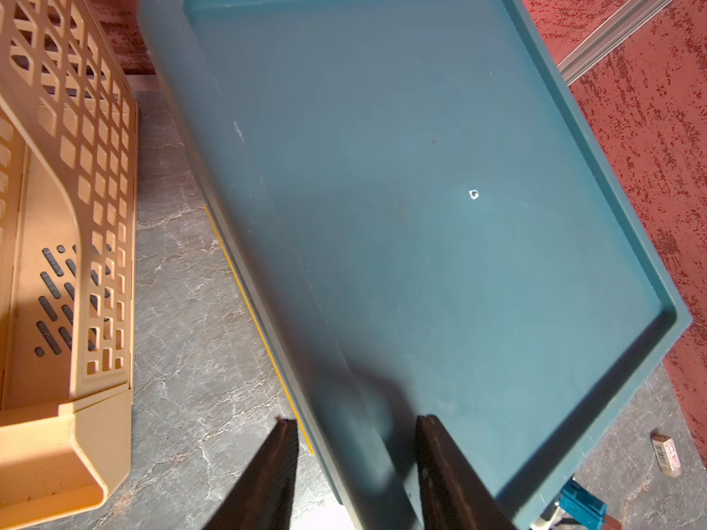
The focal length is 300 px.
Quick one: the small barcoded block located at (667, 452) or point (418, 245), which is farther out from the camera?
The small barcoded block located at (667, 452)
From the camera's viewpoint, is point (25, 163) closer in than point (340, 194)? Reply YES or NO.
NO
Which one's nearer, point (394, 317) or point (101, 501)?
Point (394, 317)
What's farther from the viewpoint: point (523, 463) or point (15, 506)?
Point (15, 506)
Can you measure the small barcoded block located at (667, 452) to point (25, 163)?
821 millimeters
What is the direct line distance between point (523, 463) and point (101, 501)?
260 millimeters
